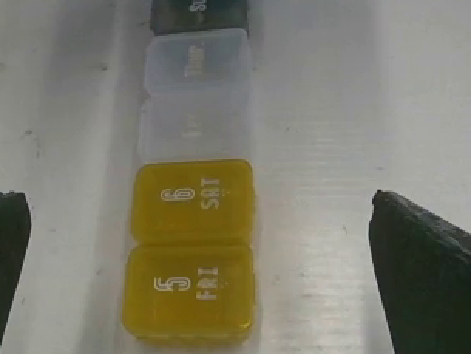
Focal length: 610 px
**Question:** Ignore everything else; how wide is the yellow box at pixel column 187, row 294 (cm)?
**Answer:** about 2.8 cm

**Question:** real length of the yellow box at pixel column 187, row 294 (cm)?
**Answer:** about 4.0 cm

